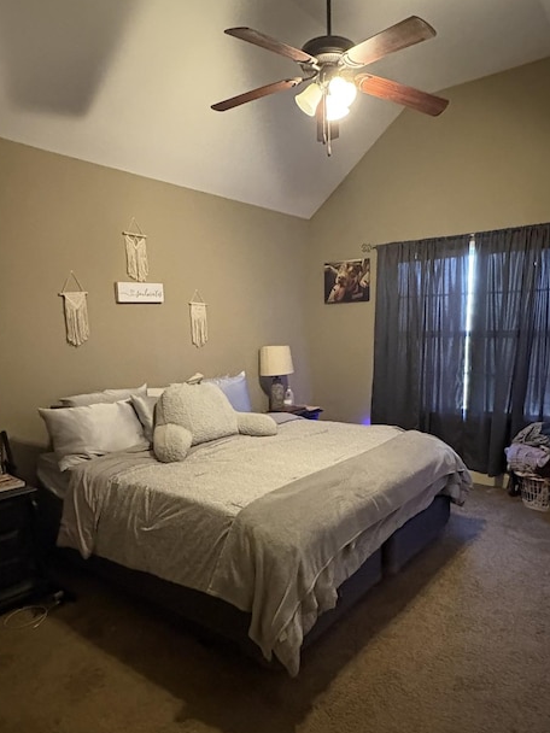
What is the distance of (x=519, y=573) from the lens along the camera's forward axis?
8.91ft

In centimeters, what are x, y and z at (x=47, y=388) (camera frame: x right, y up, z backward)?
(-151, -16, -331)

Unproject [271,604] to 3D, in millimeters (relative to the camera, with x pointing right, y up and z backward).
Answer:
(-10, -875, -1717)

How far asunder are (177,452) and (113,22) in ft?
7.69

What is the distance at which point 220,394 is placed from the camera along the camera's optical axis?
3456mm

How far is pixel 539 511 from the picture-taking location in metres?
3.61

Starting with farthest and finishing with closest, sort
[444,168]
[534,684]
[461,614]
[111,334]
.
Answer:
[444,168] → [111,334] → [461,614] → [534,684]

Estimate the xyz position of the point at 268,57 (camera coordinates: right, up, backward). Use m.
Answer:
(-0.04, 2.03, -3.42)

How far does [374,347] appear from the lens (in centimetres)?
499

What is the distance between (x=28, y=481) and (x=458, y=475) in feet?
9.25

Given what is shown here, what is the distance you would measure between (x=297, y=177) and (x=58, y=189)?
7.43 feet

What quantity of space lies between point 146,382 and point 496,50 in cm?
364

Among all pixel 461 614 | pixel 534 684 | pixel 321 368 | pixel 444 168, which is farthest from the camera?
pixel 321 368

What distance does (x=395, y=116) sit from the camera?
472 centimetres

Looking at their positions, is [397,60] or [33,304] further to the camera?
[397,60]

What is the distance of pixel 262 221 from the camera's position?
4.92 meters

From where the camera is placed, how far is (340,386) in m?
5.31

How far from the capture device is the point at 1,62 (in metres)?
2.75

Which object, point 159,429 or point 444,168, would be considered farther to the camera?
point 444,168

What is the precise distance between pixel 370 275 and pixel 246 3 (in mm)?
2585

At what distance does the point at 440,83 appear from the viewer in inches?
170

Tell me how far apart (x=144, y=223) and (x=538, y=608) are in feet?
11.9

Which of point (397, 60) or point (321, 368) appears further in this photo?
point (321, 368)
